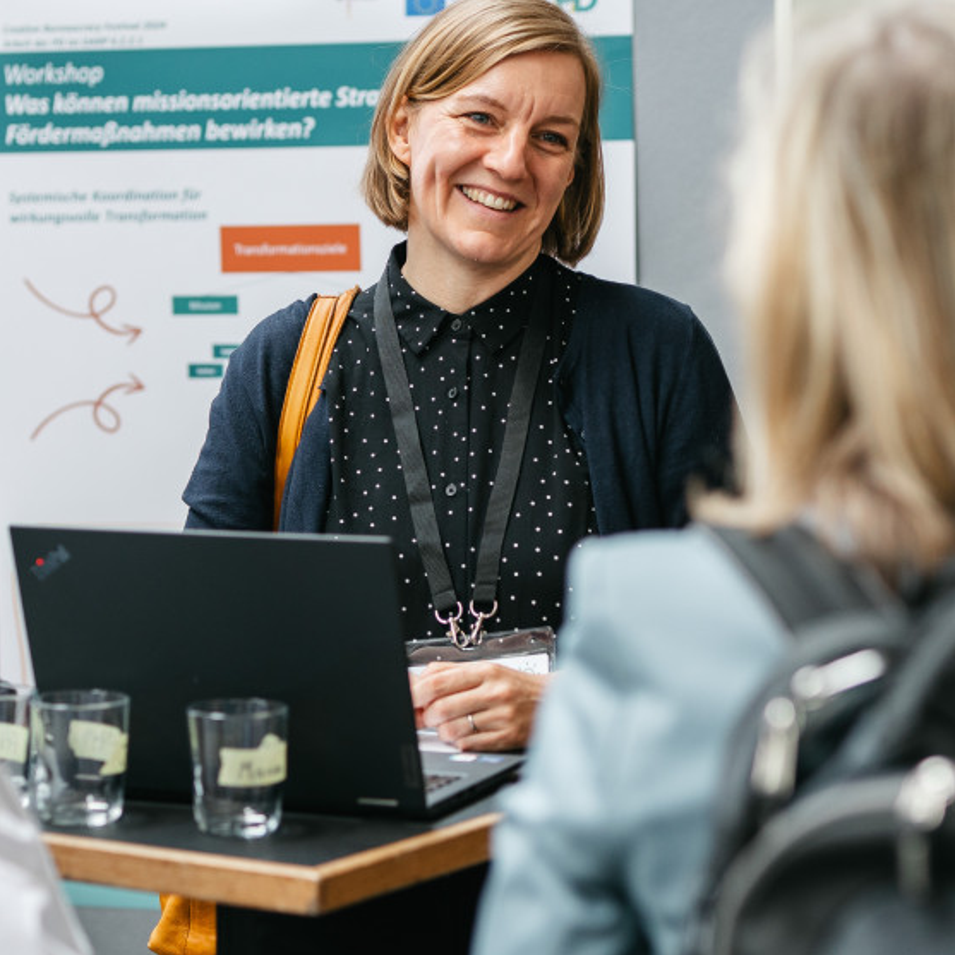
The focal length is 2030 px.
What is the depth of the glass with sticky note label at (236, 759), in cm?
156.9
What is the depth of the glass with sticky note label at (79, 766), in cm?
162.8
